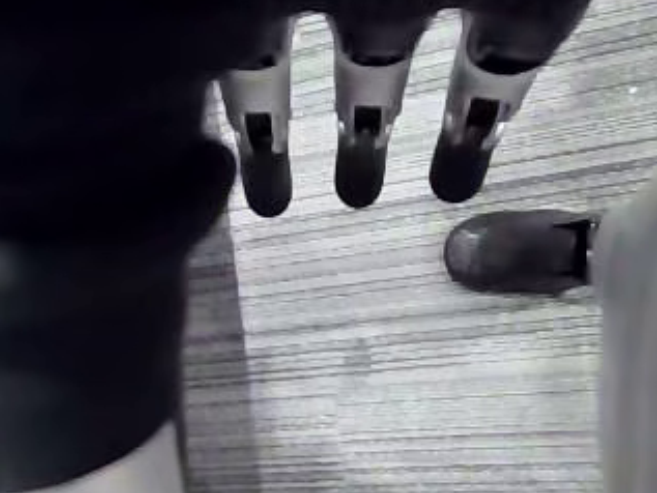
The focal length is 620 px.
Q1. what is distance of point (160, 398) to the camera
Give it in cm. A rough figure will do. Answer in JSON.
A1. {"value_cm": 7}

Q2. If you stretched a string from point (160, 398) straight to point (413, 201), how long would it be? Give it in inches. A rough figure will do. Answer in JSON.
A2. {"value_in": 19}

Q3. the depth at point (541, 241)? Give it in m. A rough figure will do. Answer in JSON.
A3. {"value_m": 0.49}

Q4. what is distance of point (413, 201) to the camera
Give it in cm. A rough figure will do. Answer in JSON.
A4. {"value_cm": 55}

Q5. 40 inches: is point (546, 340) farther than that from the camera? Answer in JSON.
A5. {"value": false}

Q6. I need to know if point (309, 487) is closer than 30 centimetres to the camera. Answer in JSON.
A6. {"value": false}

